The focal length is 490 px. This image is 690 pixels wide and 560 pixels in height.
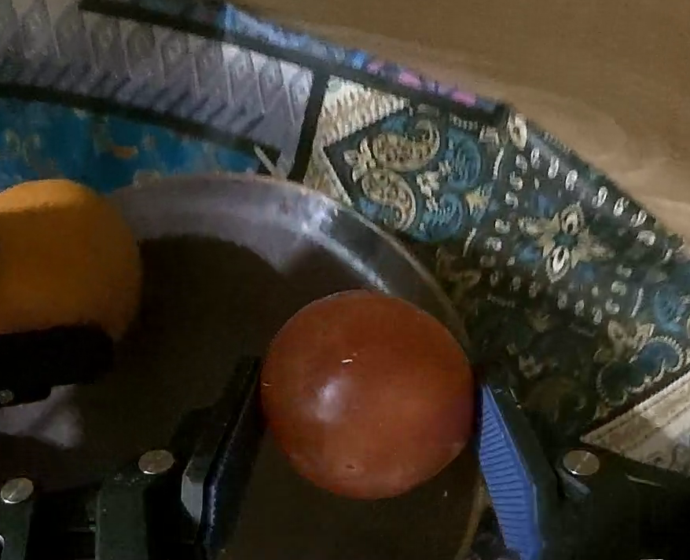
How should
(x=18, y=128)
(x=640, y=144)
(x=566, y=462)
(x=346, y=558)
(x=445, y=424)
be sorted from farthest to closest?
(x=18, y=128) > (x=640, y=144) > (x=346, y=558) > (x=445, y=424) > (x=566, y=462)

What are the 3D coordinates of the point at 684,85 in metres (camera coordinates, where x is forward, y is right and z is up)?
(0.129, 0.118, 0.067)

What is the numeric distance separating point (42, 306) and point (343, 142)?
0.434 ft

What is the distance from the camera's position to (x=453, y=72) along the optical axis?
6.93 inches

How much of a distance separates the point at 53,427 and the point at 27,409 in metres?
0.01

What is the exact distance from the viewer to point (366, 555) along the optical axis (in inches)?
4.58

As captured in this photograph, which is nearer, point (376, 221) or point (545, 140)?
point (545, 140)

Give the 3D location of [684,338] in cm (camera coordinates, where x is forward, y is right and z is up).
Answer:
(16.5, 14.1, -2.6)

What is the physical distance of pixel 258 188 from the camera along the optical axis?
18.4cm

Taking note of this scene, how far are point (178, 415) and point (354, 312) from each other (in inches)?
3.19

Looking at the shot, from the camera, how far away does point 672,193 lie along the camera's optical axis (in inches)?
6.32

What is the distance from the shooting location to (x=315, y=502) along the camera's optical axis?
0.424 feet

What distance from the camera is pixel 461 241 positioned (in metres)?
0.20

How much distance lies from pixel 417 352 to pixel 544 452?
0.107 feet

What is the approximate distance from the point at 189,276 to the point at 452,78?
12.8cm

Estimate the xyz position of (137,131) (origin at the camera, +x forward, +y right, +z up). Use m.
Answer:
(0.207, -0.099, 0.069)

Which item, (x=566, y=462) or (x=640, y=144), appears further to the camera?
(x=640, y=144)

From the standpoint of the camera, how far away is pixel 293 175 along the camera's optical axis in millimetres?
210

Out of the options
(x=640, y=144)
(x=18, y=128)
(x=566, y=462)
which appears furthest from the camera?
(x=18, y=128)

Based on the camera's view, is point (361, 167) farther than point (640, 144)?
Yes

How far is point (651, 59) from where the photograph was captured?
13.0 centimetres

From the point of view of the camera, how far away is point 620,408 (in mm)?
154

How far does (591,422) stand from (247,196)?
0.505 feet
